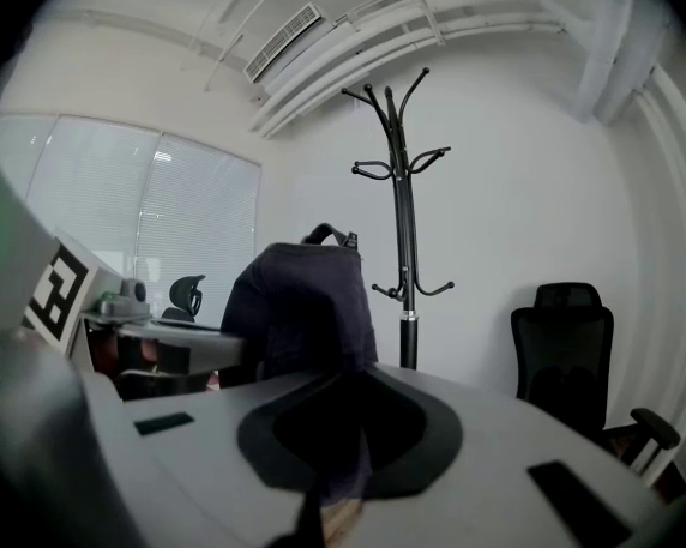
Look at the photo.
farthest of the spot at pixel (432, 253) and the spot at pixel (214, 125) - the spot at pixel (214, 125)
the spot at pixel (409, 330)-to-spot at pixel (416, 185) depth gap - 58.8 cm
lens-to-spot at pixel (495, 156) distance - 72.4 cm
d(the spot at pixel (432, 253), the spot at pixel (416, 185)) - 45.1 cm
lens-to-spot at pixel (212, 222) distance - 147.0 cm
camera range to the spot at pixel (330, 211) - 144.8 cm
